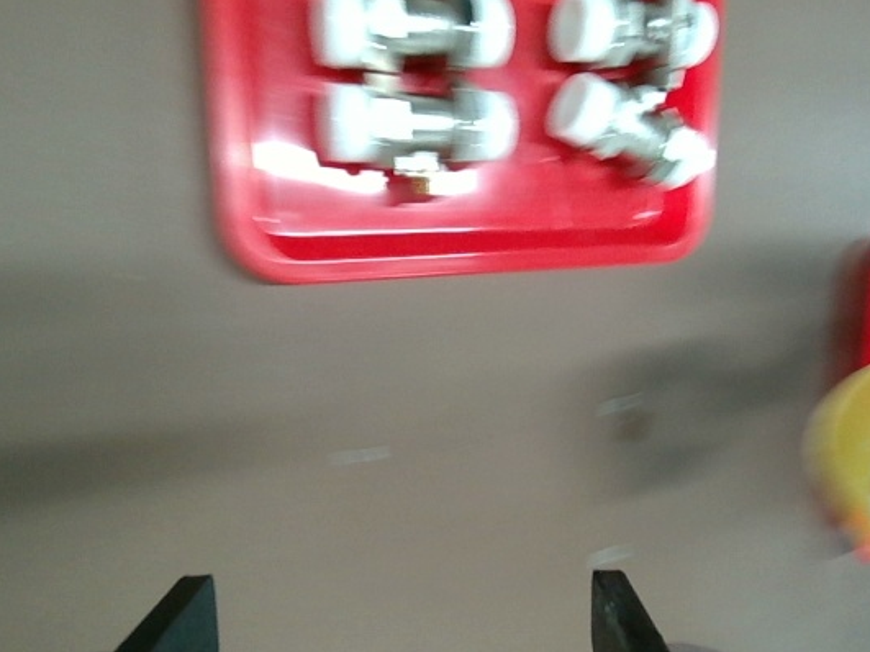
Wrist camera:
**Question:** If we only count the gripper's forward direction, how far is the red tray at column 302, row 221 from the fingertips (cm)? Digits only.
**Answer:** 21.8

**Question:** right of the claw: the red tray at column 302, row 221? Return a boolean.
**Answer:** False

